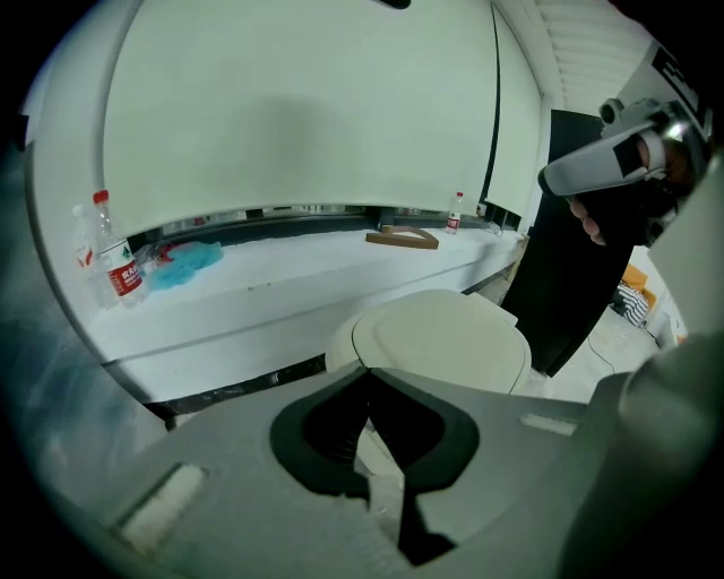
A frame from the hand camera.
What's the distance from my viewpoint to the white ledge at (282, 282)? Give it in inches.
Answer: The camera is 12.4 in from the white ledge at (282, 282).
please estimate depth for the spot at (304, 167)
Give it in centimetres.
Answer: I'd say 39.5 cm.
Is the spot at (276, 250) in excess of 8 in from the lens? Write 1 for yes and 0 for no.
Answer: 1
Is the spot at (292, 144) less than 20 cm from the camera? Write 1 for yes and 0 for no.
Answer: 0
